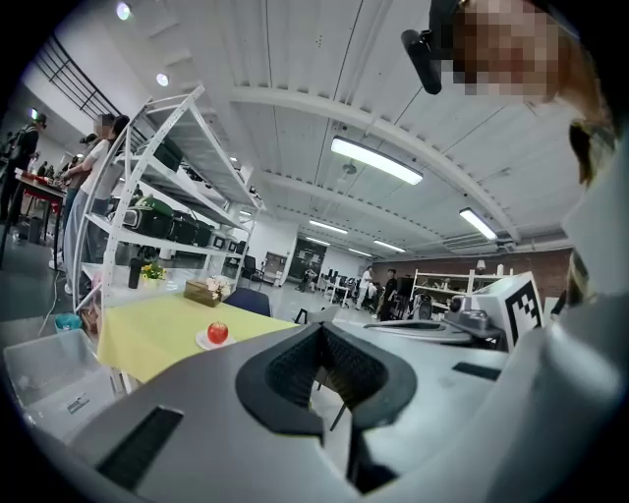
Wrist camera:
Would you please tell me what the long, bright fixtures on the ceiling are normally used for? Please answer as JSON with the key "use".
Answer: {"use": "lighting the room"}
Is the surface at (x=351, y=119) nearer to the point the photo was taken from than the apple at pixel (x=217, y=333)? Write 1 for yes and 0 for no.
Answer: 0
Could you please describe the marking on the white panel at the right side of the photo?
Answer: It has a black-and-white marker made of blocky squares, similar to a fiducial tag.
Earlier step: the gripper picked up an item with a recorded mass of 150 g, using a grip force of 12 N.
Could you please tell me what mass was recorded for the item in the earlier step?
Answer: The recorded mass was 150 g.
Distance from the surface at (x=451, y=222) to the apple at pixel (x=217, y=333)? No need to be exact.
Answer: 4.1m
How far is the surface at (x=205, y=233) located from the surface at (x=320, y=257)? No need to be exact.
Answer: 4.4m
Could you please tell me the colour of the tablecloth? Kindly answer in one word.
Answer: Yellow
